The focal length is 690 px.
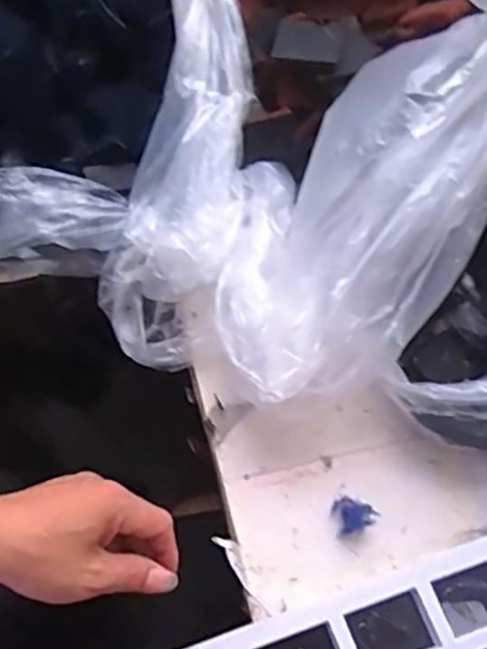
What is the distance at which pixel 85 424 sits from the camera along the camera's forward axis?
1.135m

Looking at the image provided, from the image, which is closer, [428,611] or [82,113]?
[428,611]

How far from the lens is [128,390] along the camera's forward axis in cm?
113.3

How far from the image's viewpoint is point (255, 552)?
0.528 m

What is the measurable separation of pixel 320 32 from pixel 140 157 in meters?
0.179

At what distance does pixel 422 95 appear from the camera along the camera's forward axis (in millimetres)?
490

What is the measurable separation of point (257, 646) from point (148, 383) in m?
0.720

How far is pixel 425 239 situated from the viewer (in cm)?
50.6

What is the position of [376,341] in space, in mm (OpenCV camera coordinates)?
(93, 14, 507)

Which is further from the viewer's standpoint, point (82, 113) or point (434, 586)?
point (82, 113)

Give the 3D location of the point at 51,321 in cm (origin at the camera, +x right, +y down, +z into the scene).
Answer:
(-31.4, -0.3, 108.7)

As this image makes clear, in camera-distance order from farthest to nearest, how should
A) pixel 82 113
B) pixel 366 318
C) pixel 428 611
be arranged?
pixel 82 113, pixel 366 318, pixel 428 611

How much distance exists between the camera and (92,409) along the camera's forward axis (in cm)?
113.0

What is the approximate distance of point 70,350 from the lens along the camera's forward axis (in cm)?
110.8

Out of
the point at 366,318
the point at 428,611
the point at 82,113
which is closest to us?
the point at 428,611

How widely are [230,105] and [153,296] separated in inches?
6.24

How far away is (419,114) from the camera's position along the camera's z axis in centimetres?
48.7

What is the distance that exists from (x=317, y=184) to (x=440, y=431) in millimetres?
207

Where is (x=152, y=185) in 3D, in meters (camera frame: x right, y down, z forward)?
(-0.075, -0.109, 0.551)

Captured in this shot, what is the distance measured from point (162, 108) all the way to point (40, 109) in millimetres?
113

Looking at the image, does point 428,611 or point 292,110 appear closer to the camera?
point 428,611

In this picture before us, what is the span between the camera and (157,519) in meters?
0.440

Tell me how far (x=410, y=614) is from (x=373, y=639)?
0.101 ft
